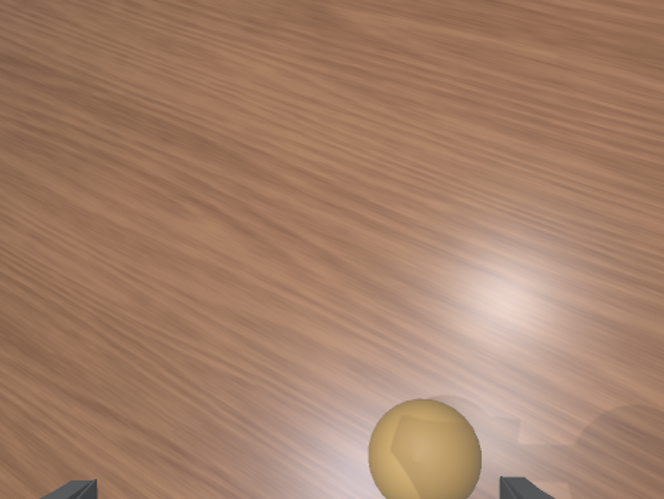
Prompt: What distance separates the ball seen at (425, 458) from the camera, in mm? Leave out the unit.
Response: 299

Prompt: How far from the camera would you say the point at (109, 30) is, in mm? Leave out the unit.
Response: 562

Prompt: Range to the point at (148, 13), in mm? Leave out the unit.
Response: 553

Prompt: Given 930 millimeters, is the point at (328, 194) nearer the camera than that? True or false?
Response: True.

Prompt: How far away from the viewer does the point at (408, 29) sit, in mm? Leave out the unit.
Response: 464

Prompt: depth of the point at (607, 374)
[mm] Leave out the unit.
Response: 346

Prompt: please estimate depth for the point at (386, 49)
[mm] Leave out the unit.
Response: 465

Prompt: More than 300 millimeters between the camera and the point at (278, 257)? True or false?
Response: True.

